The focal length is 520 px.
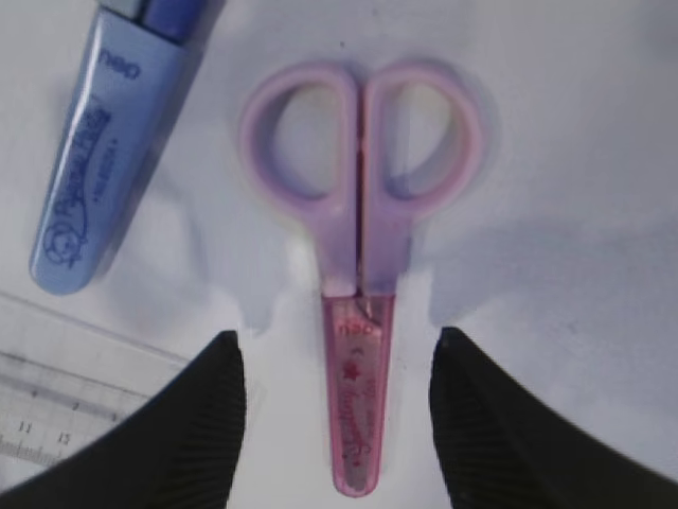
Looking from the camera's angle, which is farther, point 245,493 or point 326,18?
point 245,493

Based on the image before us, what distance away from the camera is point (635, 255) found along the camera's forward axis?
0.423 feet

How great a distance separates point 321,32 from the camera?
110 millimetres

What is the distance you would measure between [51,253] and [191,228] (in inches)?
1.27

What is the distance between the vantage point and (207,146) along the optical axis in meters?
0.119

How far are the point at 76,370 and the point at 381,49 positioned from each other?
116 mm

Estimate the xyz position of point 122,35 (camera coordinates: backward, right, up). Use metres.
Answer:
(-0.104, -0.043, 0.039)

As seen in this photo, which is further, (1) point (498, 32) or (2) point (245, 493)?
(2) point (245, 493)

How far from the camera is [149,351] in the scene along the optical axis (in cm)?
14.1

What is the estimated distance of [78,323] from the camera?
13.8 cm

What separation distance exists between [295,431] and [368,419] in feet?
0.076

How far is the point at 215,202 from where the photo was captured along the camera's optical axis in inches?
4.90

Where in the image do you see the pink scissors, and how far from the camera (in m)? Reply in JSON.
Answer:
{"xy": [360, 265], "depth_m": 0.128}

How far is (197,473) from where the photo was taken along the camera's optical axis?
8.3 cm

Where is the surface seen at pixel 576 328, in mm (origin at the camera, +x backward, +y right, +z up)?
(-138, 62, -25)

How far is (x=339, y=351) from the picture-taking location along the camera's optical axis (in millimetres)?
135

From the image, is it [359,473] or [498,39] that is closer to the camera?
[498,39]
